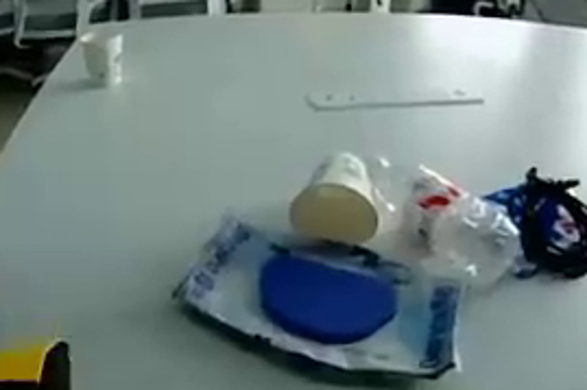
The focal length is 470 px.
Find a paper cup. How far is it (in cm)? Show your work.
Location: (332, 210)
Endpoints: (297, 198), (374, 198)
Span in the image = 374 - 297 = 77 px
True span ≈ 6.4 cm
Depth = focal length × true span / span in the image = 470 × 6.4 / 77 = 39.1 cm
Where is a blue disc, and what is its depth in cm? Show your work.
Location: (324, 303)
Endpoints: (259, 285), (388, 320)
Span in the image = √((388 - 259)² + (320 - 285)²) = 134 px
True span ≈ 10.1 cm
Depth = focal length × true span / span in the image = 470 × 10.1 / 134 = 35.4 cm
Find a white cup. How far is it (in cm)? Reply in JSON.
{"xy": [101, 46], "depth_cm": 66.4}
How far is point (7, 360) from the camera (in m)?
0.080
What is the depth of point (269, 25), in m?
1.048
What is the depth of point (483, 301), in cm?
35.8
